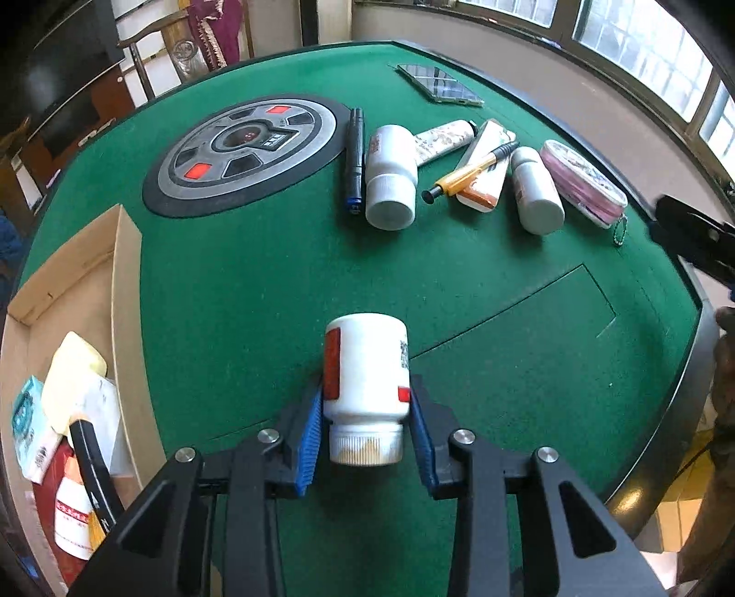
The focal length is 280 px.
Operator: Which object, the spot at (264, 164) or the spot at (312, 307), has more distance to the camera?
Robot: Given the spot at (264, 164) and the spot at (312, 307), the farther one from the lens is the spot at (264, 164).
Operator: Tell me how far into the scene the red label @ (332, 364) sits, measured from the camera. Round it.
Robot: The red label @ (332, 364) appears at a camera distance of 0.10m.
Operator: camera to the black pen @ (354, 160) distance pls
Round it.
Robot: From where the picture was taken, the black pen @ (354, 160) is about 0.19m away.
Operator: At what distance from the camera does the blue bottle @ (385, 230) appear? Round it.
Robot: I can't spot any blue bottle.
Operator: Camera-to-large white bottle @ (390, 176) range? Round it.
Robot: By my estimate, the large white bottle @ (390, 176) is 0.15m from the camera.
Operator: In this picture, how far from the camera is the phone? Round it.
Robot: The camera is separated from the phone by 0.29m.
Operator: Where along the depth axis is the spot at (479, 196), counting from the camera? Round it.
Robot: The depth of the spot at (479, 196) is 0.17m.
